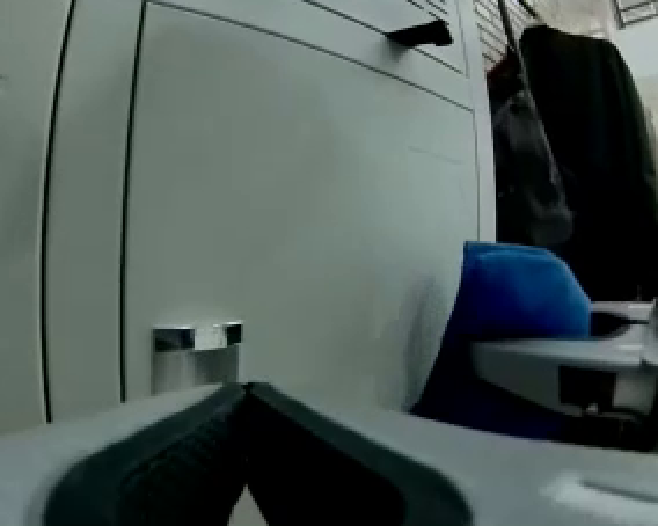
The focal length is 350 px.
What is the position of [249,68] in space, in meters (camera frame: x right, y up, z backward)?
(-0.036, 0.096, -0.152)

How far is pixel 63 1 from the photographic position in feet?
0.311

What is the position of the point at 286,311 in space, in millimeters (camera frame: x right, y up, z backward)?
(-21, -25, -176)

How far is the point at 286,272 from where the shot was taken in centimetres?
17.4

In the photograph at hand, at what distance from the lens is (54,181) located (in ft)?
0.344

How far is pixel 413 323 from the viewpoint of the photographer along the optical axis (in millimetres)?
239

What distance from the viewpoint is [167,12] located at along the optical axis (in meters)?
0.124

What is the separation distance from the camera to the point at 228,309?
156mm

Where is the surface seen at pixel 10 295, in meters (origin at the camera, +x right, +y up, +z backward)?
(-0.118, -0.016, -0.098)

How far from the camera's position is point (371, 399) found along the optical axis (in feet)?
0.727

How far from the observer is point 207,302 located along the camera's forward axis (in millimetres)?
150

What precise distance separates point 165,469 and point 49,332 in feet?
0.294

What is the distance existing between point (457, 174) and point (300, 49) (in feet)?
0.506

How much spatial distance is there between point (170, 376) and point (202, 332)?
2.5cm

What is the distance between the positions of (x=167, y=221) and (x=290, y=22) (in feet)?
0.426

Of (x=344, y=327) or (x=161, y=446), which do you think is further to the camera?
(x=344, y=327)

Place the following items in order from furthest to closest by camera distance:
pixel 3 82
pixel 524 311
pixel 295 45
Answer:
pixel 524 311 > pixel 295 45 > pixel 3 82

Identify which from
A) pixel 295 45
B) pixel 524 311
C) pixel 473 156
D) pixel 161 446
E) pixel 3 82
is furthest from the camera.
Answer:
pixel 473 156

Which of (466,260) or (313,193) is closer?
(313,193)

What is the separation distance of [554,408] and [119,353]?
206 mm

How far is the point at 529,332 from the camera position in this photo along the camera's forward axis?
0.640ft

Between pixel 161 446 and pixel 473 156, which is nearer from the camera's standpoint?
pixel 161 446

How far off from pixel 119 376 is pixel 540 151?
78.4cm
